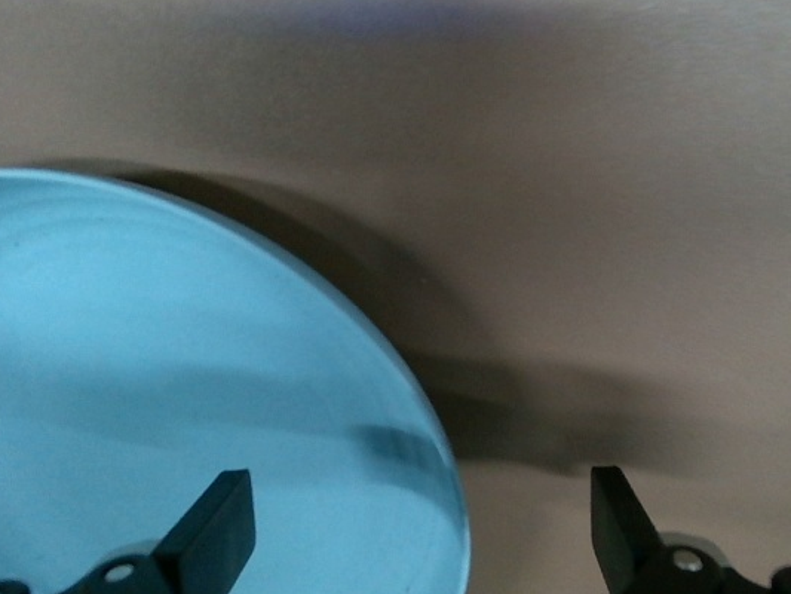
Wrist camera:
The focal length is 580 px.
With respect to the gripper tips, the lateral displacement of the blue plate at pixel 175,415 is 7 cm to the left.
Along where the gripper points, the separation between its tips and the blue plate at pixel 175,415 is 1 cm.
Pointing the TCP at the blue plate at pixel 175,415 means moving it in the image up.
